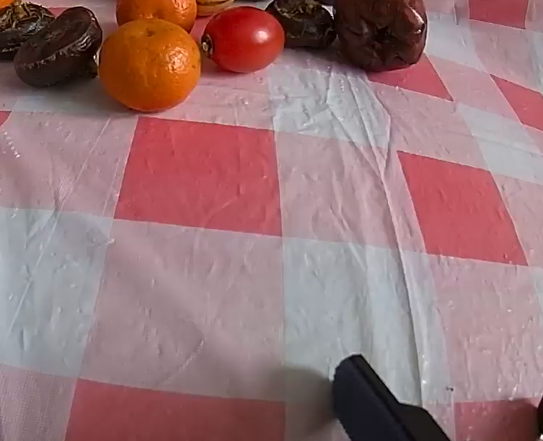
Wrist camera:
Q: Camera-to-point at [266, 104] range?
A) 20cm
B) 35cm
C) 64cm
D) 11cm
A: A) 20cm
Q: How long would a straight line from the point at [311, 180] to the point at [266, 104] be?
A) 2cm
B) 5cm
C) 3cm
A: B) 5cm
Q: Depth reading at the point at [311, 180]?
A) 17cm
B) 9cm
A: A) 17cm
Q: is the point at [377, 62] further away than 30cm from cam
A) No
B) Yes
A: A) No
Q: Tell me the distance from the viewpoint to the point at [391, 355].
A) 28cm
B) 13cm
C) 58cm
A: B) 13cm
